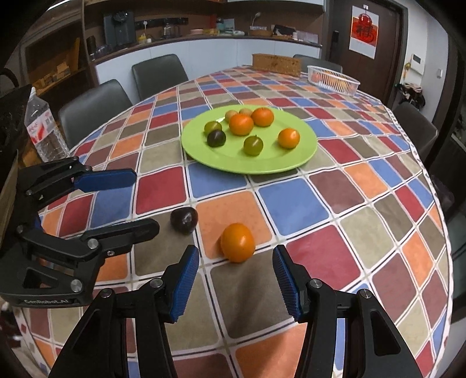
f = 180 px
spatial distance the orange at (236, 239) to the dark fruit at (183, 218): 6 cm
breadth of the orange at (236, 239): 3 cm
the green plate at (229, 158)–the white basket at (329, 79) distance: 71 cm
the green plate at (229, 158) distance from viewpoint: 24 cm
